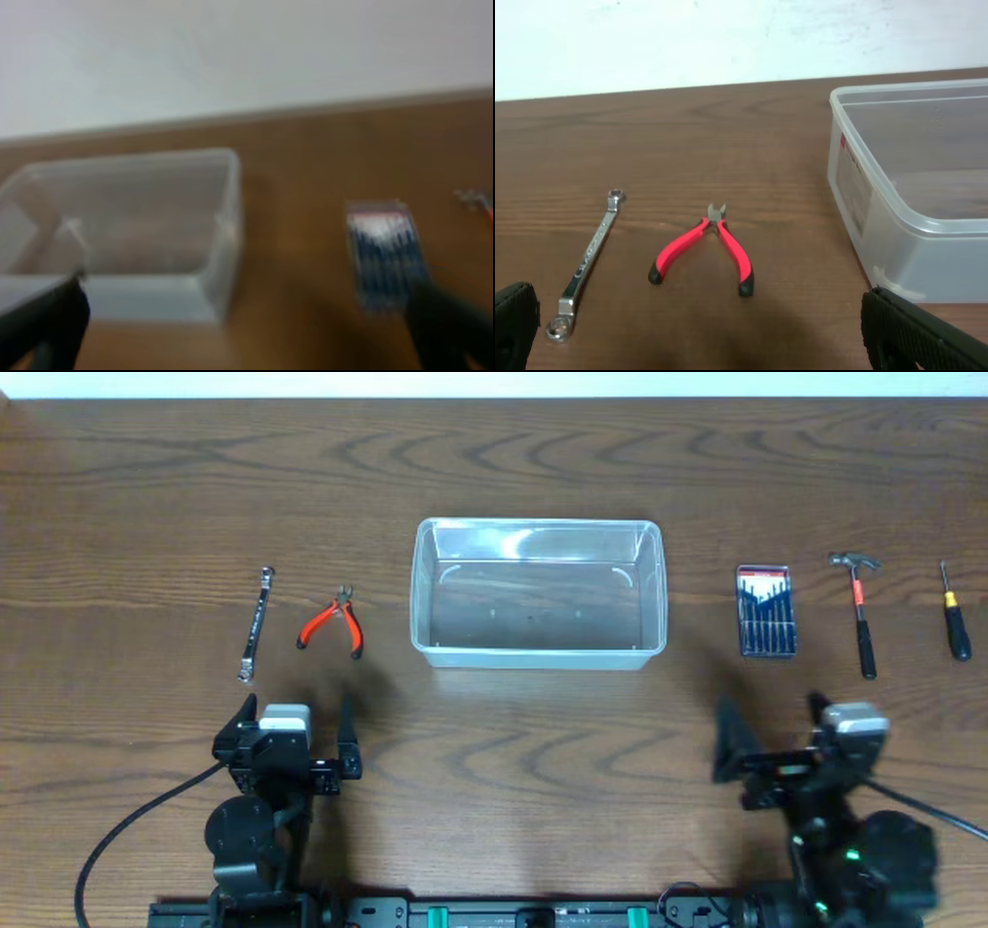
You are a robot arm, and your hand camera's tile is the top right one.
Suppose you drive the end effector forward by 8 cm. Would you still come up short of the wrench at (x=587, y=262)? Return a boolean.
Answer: true
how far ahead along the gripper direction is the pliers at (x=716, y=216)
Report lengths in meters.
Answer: 0.216
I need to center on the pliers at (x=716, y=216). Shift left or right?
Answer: right
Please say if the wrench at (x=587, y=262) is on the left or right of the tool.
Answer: left
